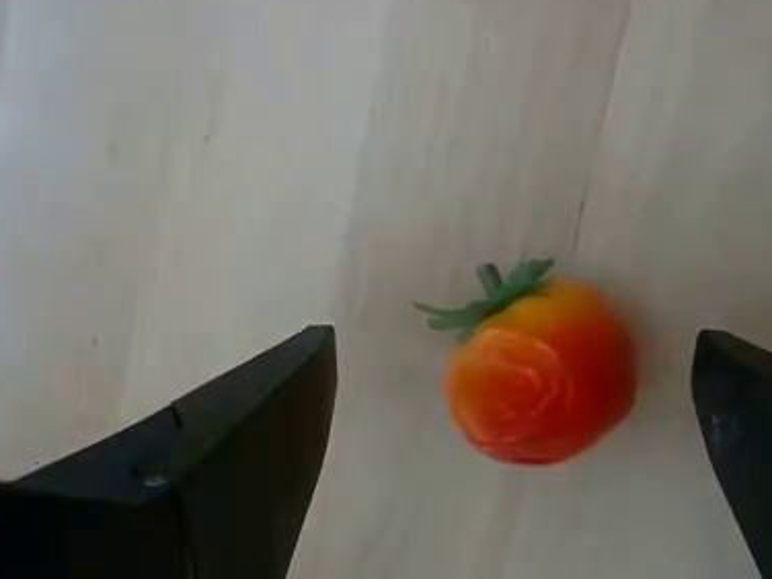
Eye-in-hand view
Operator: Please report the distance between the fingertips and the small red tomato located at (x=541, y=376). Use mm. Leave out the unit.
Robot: 9
